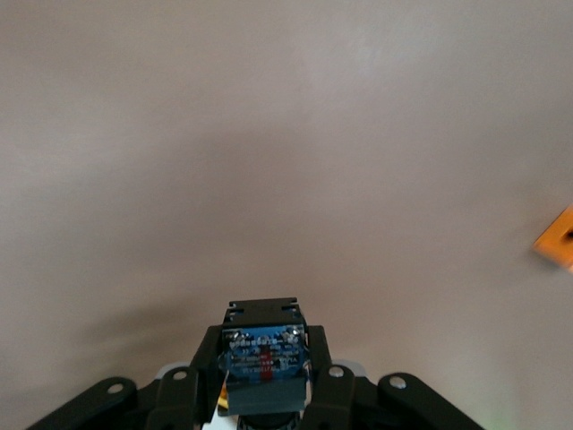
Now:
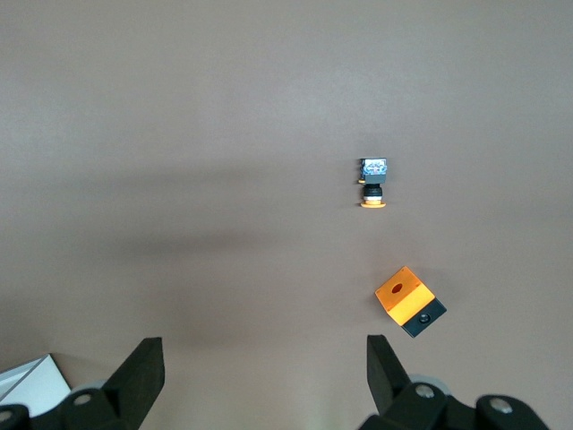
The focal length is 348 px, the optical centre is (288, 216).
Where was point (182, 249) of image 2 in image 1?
[307, 243]
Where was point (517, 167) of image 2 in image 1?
out of view
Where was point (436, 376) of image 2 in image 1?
out of view
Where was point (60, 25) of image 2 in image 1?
[125, 18]
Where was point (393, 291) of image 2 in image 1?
[563, 240]
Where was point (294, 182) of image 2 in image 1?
[424, 138]
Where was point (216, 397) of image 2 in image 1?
hidden
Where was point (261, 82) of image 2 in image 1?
[370, 25]
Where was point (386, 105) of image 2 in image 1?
[529, 13]
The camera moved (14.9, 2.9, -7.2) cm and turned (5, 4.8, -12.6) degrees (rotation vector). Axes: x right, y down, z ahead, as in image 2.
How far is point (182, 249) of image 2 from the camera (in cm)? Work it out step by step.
Same point in image 1: (307, 243)
Lens distortion: small
Corrected for the turn = (307, 243) rotated by (-5, -4.8, 12.6) degrees = (268, 274)
Disparity in x = 268 − 182 = 86 px
Pixels from centre = 268 − 288 = -20 px
Depth = (focal length × move right − pixels from centre × move ahead) ÷ disparity = (348 × 14.9 − (-20) × (-7.2)) ÷ 86 = (5185.2 − 144) ÷ 86 = 5041.2 ÷ 86 = 58.6 cm
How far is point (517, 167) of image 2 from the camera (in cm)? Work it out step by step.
Same point in image 1: out of view, so can't triangulate
Depth ≈ 56.3 cm
